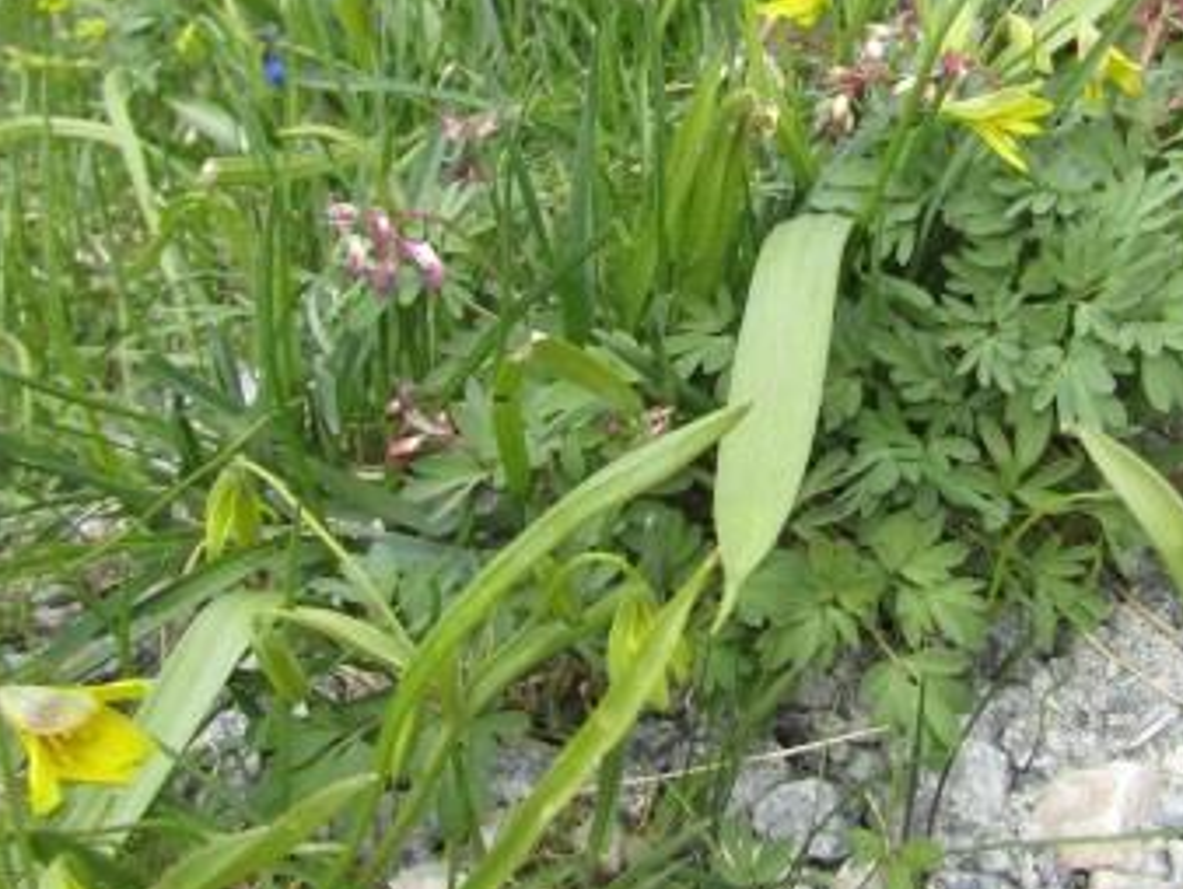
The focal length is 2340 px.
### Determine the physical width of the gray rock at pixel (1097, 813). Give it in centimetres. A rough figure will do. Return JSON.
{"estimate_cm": 2}

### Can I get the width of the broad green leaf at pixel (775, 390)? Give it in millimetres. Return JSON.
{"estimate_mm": 18}

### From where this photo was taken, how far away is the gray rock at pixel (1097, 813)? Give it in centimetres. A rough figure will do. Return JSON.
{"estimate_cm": 45}

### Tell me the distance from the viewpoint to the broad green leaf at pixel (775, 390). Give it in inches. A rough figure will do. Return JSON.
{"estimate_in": 17}

